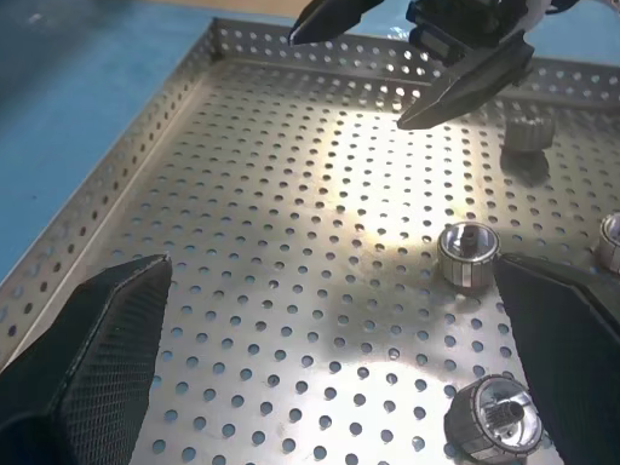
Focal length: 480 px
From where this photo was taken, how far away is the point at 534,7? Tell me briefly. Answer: Close to 22.9 cm.
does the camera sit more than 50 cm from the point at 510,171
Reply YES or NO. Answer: NO
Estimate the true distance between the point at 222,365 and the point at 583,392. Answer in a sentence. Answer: That's roughly 20.5 cm.
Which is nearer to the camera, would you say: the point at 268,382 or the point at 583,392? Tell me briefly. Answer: Closer: the point at 583,392
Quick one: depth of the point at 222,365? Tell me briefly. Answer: Maybe 25.3 cm.
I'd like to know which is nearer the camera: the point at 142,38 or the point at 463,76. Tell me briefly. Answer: Should be the point at 463,76.
